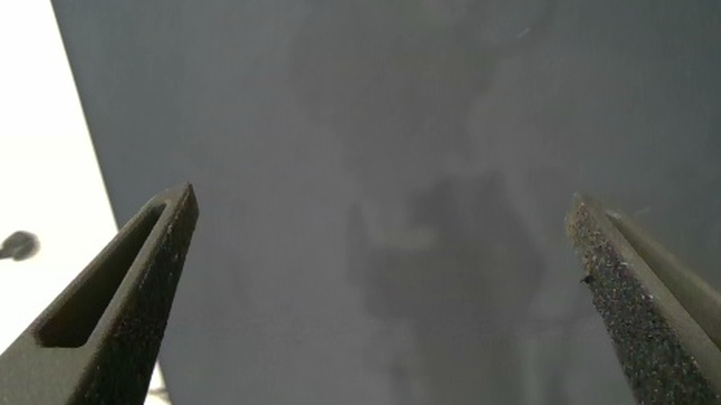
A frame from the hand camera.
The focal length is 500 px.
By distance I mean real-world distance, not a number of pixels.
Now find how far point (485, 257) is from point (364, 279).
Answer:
8.4cm
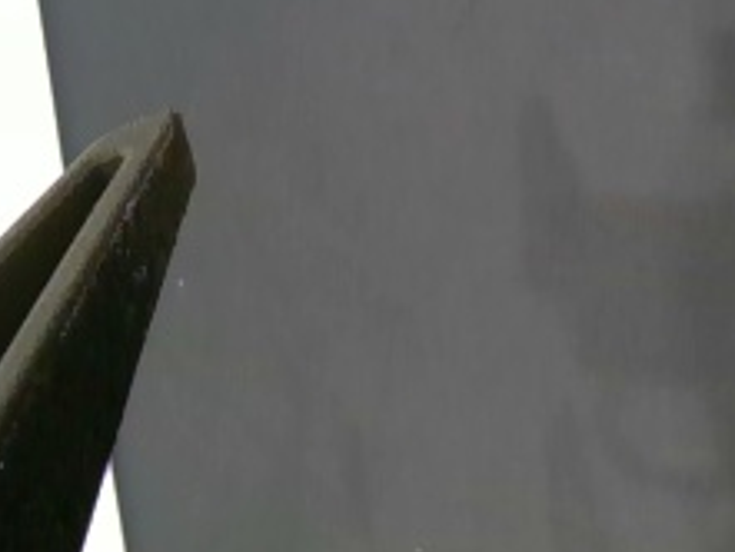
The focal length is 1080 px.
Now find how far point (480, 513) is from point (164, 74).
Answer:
16.3cm
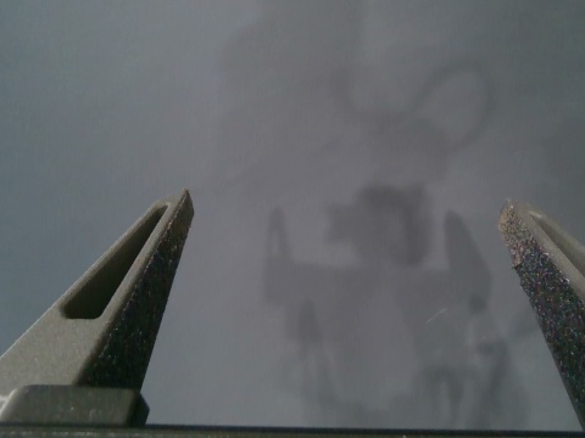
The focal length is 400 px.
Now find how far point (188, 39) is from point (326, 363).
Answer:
22.4cm
